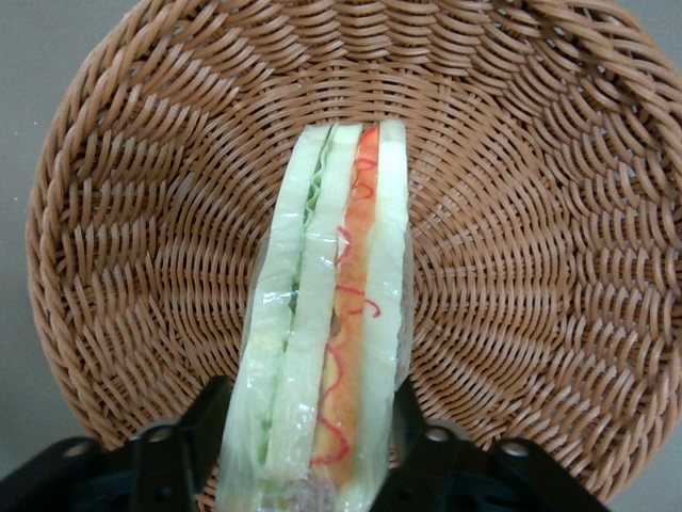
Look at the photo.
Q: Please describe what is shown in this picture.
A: A plastic-wrapped sandwich is positioned between two black gripper fingers above a round, brown woven basket on a grey surface.
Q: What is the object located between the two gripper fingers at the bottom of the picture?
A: It is a sandwich wrapped in clear plastic.
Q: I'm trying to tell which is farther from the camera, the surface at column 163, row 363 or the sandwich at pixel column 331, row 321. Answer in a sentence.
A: I'd go with the surface at column 163, row 363.
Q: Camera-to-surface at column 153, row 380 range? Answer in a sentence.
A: It's roughly 222 mm from the lens.
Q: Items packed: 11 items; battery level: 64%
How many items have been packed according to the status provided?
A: According to the status, 11 items have been packed.
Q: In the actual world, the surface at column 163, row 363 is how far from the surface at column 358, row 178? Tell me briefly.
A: Estimated: 157 mm.
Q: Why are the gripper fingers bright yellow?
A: They are black, not yellow.
